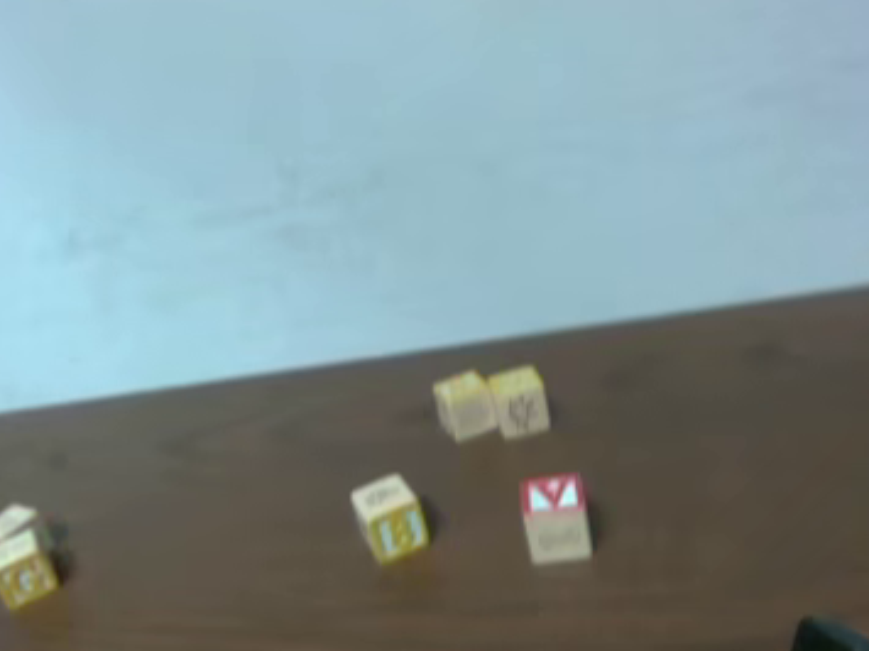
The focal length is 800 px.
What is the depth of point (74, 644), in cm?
42.6
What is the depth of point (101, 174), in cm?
62.4
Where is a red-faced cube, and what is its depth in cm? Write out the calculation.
Position in the image: (554, 498)
Endpoints: (550, 475), (561, 560)
Span in the image = √((561 - 550)² + (560 - 475)²) = 86 px
True span ≈ 4.1 cm
Depth = focal length × true span / span in the image = 800 × 4.1 / 86 = 38.1 cm
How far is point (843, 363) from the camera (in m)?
0.47
